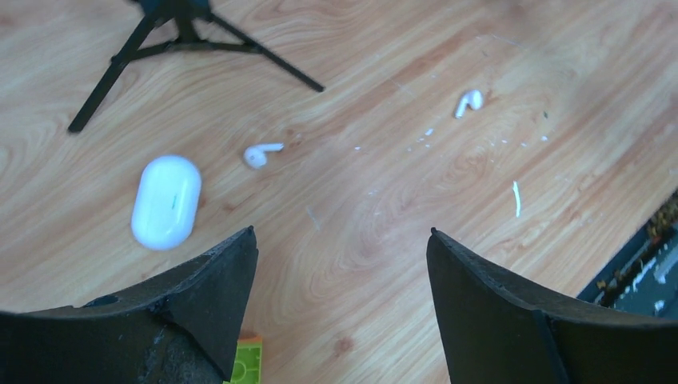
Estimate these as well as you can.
fingertips—the white charging case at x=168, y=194 distance, in centimetres? Return JSON.
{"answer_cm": 15.0}

